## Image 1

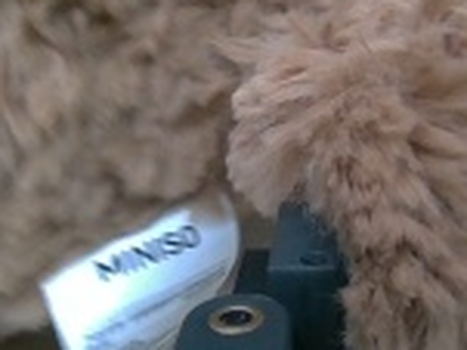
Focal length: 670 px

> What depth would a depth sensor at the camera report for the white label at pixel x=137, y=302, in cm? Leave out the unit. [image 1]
11.8
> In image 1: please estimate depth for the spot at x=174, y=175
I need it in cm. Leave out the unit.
12.6
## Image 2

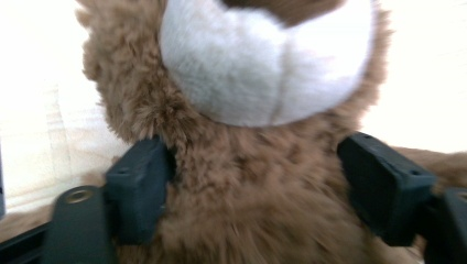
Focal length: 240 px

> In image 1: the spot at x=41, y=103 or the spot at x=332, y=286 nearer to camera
spot at x=332, y=286
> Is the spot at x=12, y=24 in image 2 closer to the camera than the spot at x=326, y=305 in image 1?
no
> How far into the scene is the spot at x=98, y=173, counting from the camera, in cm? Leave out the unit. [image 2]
15.6
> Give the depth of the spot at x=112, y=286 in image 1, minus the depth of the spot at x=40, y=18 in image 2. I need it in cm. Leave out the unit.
-5.2
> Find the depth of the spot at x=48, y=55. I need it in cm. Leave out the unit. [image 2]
16.4
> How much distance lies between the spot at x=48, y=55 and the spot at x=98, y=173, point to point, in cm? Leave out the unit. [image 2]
9.0
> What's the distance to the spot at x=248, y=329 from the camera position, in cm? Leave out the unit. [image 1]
7.1
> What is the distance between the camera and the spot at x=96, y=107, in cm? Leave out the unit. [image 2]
16.4
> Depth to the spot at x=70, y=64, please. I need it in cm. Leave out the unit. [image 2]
16.6
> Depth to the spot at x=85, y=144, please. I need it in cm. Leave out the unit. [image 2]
15.8
